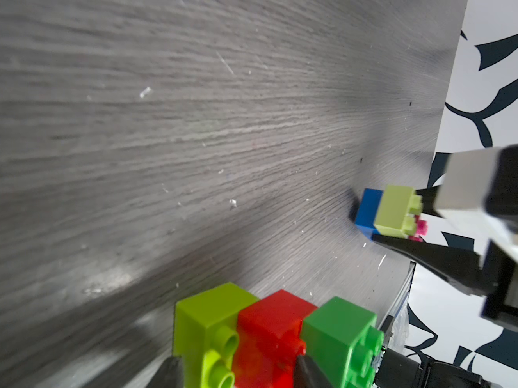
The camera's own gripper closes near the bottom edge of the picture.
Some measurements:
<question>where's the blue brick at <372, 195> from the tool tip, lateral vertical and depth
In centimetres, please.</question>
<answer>right by 12.0 / up by 0.8 / forward by 14.8</answer>
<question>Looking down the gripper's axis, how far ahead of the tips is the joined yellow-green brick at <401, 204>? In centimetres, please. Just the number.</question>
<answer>12.2</answer>
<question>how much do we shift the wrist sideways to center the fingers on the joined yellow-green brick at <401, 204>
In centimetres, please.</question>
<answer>right by 12.9</answer>
